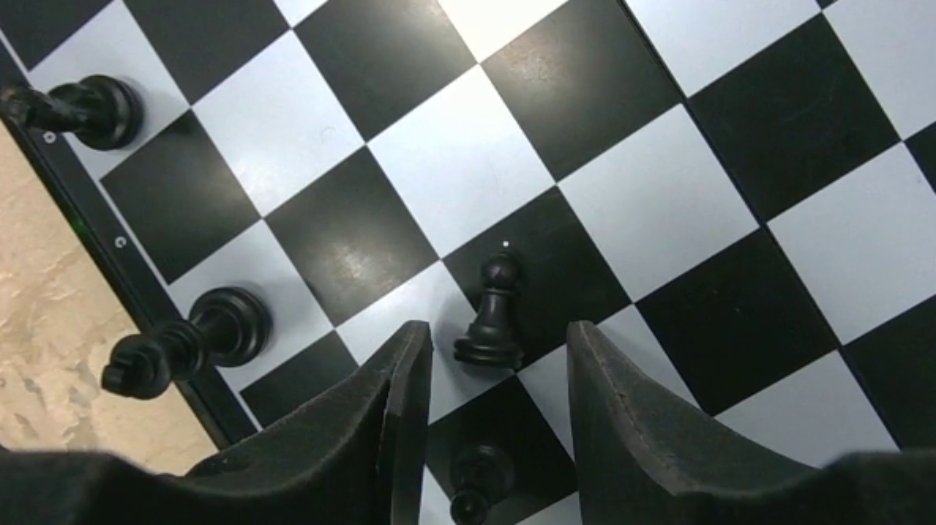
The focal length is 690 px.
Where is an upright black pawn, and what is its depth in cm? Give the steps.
Position in the image: (497, 300)
Endpoints: (487, 262), (487, 364)
Apparent span = 364 - 262 = 102 px
True span ≈ 2.3 cm
Distance = focal length × true span / apparent span = 690 × 2.3 / 102 = 15.6 cm
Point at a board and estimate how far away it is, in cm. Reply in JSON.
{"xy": [771, 112], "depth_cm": 14.3}
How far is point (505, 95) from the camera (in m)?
0.151
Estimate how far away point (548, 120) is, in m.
0.150
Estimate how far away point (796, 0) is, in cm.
13.9
